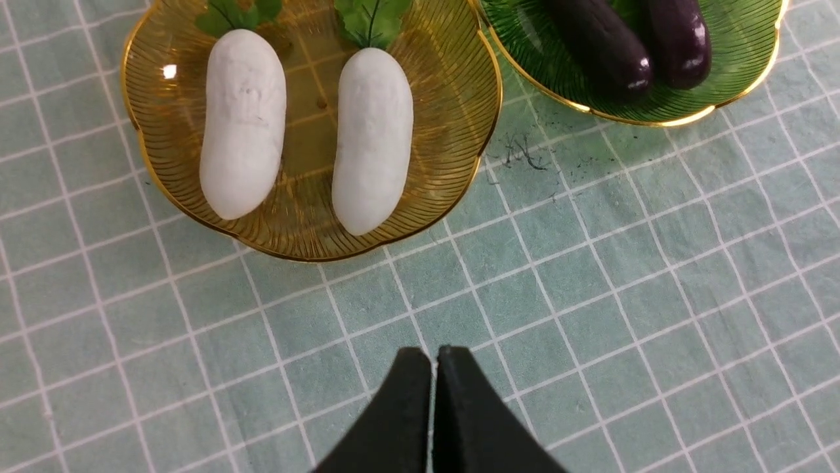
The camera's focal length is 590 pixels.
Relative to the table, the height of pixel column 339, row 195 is 0.038 meters.
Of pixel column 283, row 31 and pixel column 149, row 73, pixel column 283, row 31 is lower.
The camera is 0.409 meters above the table.
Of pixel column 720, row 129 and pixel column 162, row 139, pixel column 720, row 129 is lower.
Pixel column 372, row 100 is 0.055 meters above the table.
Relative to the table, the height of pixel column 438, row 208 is 0.034 meters.
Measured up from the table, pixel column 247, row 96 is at 0.056 meters.
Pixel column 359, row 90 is 0.052 meters above the table.
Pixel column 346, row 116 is 0.045 meters above the table.
